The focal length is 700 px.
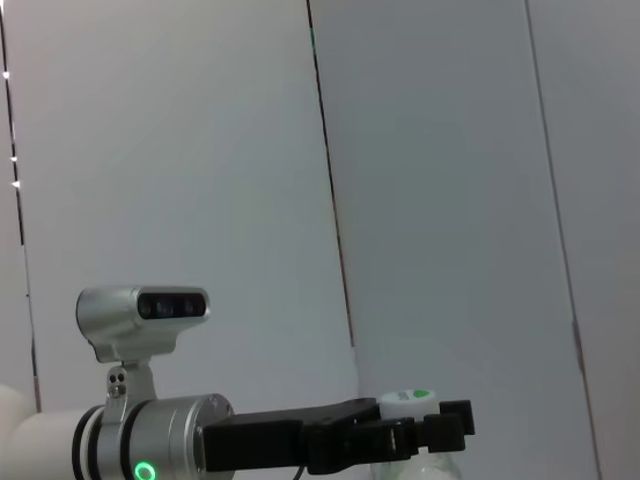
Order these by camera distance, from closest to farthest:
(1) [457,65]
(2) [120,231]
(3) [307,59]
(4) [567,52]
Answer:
(4) [567,52] → (1) [457,65] → (2) [120,231] → (3) [307,59]

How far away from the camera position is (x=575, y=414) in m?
0.628

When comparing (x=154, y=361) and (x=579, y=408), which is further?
(x=154, y=361)

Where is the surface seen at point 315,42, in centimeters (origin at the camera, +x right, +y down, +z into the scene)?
(-0.6, -27.6, 97.6)

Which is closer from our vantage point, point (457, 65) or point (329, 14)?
point (457, 65)

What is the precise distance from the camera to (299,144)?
95.6 centimetres

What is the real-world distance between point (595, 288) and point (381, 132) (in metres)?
0.348

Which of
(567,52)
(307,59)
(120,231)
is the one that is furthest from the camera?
(307,59)

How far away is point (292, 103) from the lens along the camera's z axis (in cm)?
95.7

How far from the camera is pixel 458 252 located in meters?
0.744

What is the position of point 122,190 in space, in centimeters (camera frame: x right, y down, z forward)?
(-23.7, -6.0, 84.4)

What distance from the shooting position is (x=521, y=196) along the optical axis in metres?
0.658

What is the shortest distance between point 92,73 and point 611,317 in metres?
0.630

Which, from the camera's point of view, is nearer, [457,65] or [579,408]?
[579,408]

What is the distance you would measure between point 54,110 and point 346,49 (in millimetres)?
364

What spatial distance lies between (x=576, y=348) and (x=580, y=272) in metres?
0.069

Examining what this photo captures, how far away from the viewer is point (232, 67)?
921 mm

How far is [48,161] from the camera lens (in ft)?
2.658

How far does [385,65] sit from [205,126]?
242mm

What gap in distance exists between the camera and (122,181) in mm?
845

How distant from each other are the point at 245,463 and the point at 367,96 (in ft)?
1.888

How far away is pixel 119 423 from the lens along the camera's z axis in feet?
1.384

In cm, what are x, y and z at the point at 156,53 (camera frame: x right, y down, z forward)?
(-20.3, -23.2, 87.7)
